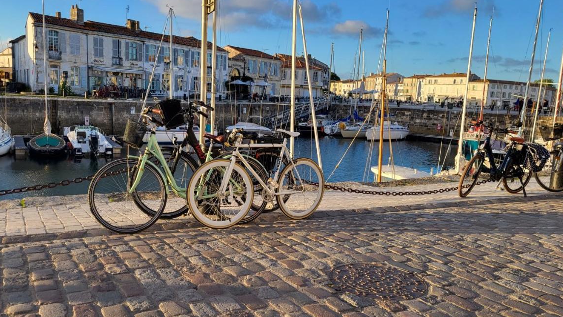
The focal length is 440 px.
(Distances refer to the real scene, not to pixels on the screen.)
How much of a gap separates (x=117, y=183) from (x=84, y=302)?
7.01ft

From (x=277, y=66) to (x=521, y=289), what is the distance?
6896cm

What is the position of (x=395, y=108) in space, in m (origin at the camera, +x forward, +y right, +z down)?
(58.10, 15.13, -6.67)

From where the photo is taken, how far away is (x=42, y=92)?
4115 centimetres

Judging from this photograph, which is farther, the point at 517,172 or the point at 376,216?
the point at 517,172

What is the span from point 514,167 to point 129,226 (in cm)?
704

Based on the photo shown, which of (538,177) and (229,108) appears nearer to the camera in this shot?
(538,177)

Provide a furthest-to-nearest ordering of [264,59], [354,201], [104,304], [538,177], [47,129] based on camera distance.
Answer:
[264,59]
[47,129]
[538,177]
[354,201]
[104,304]

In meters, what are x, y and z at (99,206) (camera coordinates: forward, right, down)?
(4.97, -2.08, 0.55)

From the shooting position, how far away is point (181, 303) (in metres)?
3.12

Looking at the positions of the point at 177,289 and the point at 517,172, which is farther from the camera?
the point at 517,172

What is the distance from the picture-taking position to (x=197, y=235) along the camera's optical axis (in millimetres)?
4785

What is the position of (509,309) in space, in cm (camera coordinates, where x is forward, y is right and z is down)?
(331, 172, 114)

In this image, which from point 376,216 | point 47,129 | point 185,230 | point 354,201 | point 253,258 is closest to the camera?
point 253,258

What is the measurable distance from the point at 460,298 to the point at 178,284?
2.25 meters

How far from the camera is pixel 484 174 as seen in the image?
10781 millimetres

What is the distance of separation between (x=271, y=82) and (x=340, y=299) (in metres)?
67.2

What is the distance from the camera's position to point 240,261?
4022 mm

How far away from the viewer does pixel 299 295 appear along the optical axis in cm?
338

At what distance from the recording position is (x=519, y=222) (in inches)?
244

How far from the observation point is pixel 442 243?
197 inches

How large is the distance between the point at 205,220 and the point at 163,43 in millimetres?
49099

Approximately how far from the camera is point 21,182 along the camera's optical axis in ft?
75.8
